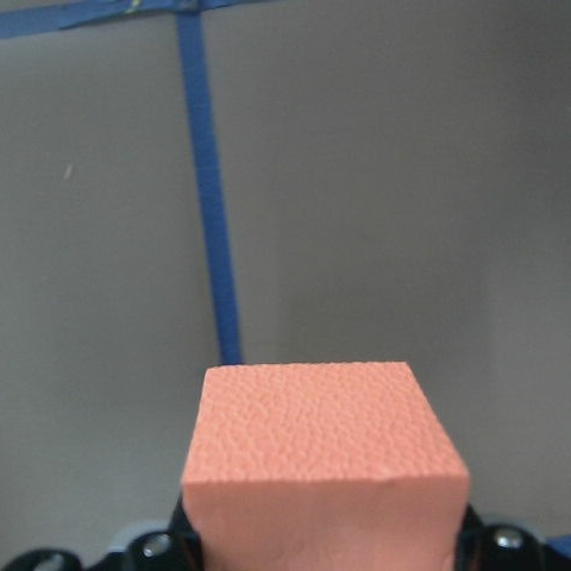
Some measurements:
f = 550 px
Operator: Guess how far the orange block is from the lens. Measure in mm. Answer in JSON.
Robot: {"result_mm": 121}
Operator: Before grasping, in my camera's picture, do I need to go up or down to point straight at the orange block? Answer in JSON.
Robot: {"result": "up"}
